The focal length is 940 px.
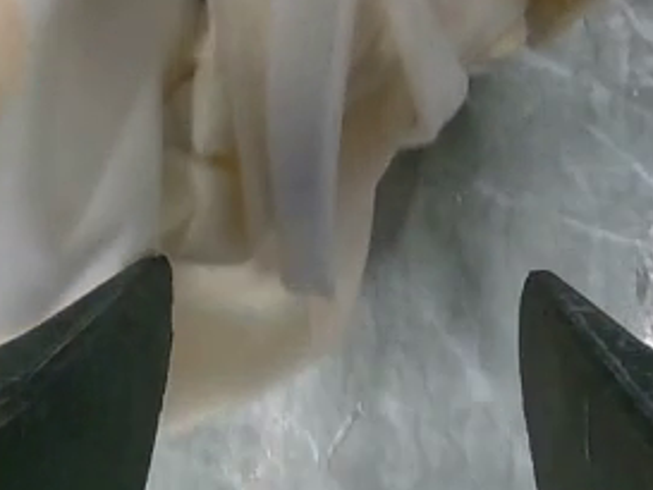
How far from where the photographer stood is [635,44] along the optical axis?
0.234 m

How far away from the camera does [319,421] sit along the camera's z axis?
0.856ft

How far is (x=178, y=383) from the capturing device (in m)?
0.179

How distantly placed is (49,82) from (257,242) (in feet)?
0.172

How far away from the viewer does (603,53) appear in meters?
0.236

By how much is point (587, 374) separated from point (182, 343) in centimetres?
9.2

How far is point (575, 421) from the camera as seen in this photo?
0.345ft

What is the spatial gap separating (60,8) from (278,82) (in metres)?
0.033

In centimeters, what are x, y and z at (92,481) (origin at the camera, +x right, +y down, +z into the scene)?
(-2.7, 2.7, 11.2)

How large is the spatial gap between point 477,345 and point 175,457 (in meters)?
0.090

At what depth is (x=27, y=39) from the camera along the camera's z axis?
0.115 m

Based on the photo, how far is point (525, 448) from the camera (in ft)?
0.831

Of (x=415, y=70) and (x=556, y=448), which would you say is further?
(x=415, y=70)

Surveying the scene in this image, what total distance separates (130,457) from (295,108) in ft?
0.179

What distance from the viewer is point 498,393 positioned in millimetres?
252

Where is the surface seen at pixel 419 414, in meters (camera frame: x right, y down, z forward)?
(0.026, 0.046, 0.256)

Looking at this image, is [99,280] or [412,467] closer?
[99,280]

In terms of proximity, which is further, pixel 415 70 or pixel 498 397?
pixel 498 397

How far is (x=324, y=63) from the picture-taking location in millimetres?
135

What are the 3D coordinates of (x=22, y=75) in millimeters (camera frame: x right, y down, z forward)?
(-37, -21, 116)

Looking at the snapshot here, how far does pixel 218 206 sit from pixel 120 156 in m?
0.024

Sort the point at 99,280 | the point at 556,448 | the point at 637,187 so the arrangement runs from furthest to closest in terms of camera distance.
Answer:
the point at 637,187
the point at 99,280
the point at 556,448

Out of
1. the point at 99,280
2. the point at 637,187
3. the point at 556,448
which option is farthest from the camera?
the point at 637,187
